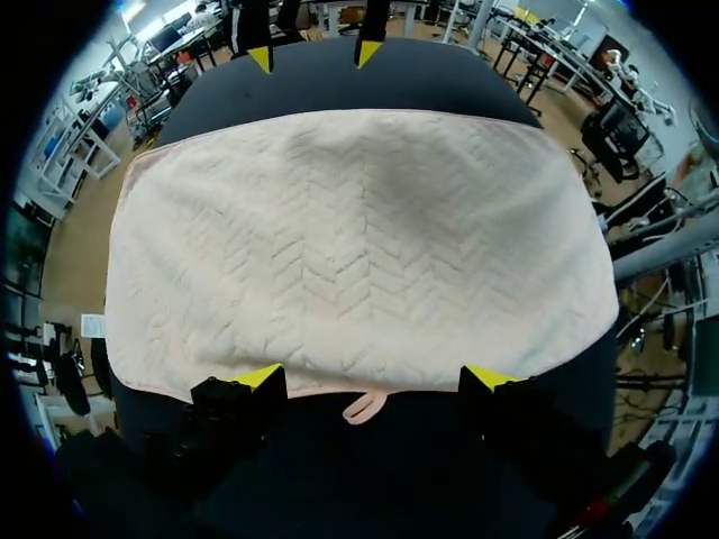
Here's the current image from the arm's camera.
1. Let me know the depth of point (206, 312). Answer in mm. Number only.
164
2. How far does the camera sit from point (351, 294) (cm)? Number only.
17.7
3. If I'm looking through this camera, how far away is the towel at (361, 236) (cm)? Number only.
18.9
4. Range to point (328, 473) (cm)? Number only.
14.1
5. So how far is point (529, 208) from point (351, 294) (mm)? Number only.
214
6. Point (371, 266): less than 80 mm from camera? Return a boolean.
false
